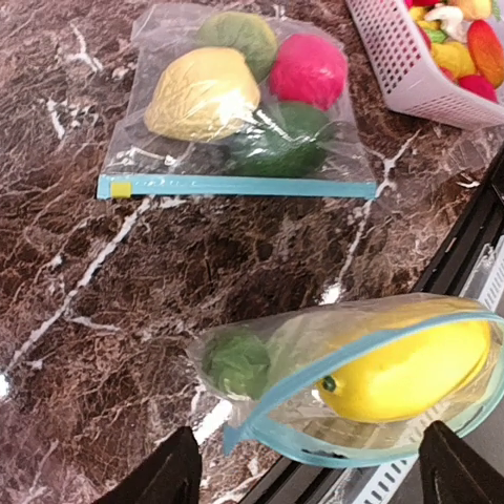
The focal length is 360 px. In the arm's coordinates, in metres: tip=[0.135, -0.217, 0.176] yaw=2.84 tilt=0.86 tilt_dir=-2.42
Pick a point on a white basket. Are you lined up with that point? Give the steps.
White basket: pixel (415, 88)
Where the gripper would land if it went straight down: (188, 390)
Offset right in the picture ≈ 0.198 m
Offset up in the picture ≈ 0.293 m
Picture right, in the arm's axes = (cos(yaw), sin(yaw)) = (cos(2.84), sin(2.84)) = (-0.955, 0.297)
Picture up, in the arm's axes = (-sin(yaw), cos(yaw)) = (-0.297, -0.955)
Move = offset right × picture right + offset up × picture up = 0.198 × (-0.955, 0.297) + 0.293 × (-0.297, -0.955) = (-0.276, -0.221) m
New position = tip + move = (0.135, -0.217) + (-0.276, -0.221) = (-0.141, -0.438) m
Length of the move = √((-0.276)² + (-0.221)²) = 0.354 m
Lined up (within 0.02 m)? 0.354 ≥ 0.02, so no
